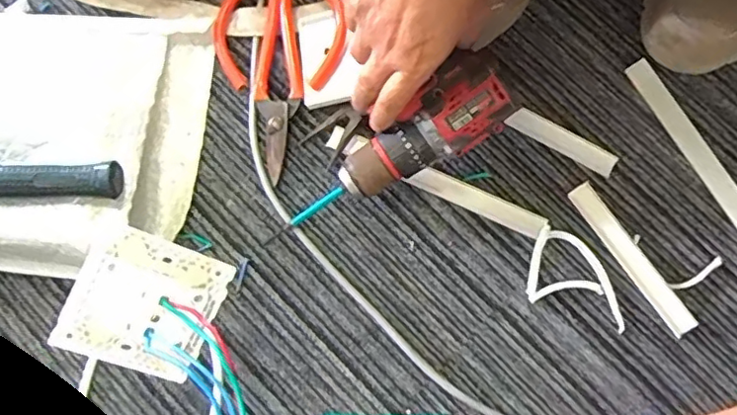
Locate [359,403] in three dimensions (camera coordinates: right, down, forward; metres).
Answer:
(-0.008, 0.163, 0.491)

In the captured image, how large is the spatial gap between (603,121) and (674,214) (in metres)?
0.104

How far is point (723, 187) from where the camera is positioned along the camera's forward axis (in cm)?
52.6

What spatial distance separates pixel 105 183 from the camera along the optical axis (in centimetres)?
45.1

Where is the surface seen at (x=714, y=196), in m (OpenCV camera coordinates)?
(0.309, -0.010, 0.526)

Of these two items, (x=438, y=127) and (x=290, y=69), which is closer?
(x=438, y=127)

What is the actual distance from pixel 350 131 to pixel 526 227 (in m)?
0.175

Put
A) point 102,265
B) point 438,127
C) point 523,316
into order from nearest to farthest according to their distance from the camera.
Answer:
point 102,265 → point 438,127 → point 523,316

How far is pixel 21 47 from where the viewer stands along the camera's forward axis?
525mm

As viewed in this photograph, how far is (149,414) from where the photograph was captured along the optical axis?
48.6cm

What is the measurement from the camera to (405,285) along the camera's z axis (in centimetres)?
50.9

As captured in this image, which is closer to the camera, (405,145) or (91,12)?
(405,145)

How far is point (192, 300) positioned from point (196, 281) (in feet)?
0.043

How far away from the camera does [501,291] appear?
0.508 metres

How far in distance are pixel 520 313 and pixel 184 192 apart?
1.011ft

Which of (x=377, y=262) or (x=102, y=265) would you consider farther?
(x=377, y=262)

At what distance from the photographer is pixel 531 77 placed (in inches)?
21.23

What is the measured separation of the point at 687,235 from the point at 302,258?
0.338 meters

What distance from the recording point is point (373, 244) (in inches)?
20.21

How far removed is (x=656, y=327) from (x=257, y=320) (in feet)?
1.119

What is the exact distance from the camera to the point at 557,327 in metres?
0.503

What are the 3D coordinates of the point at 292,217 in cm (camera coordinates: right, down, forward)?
(-6.5, 0.9, 51.1)

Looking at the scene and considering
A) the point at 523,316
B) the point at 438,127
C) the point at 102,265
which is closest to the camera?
the point at 102,265
